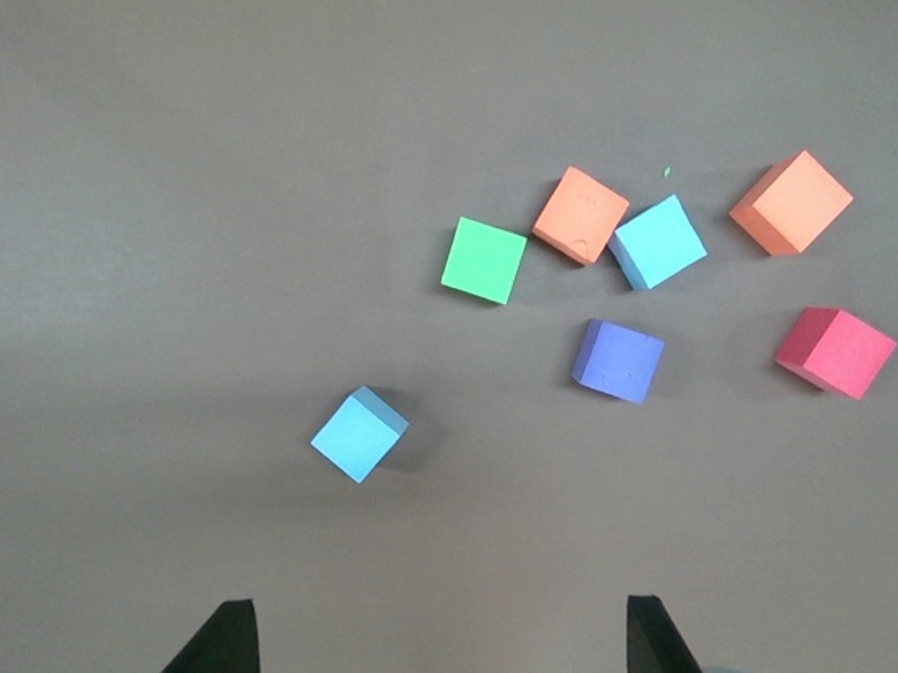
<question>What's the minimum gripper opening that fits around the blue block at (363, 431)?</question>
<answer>I'd say 7.0 centimeters.</answer>
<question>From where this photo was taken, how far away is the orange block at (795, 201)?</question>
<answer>52.9 centimeters.</answer>
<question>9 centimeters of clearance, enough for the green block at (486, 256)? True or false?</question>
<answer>True.</answer>
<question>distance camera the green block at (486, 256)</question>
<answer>I'd say 54.1 centimeters.</answer>
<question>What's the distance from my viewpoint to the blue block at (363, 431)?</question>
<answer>I'd say 55.9 centimeters.</answer>
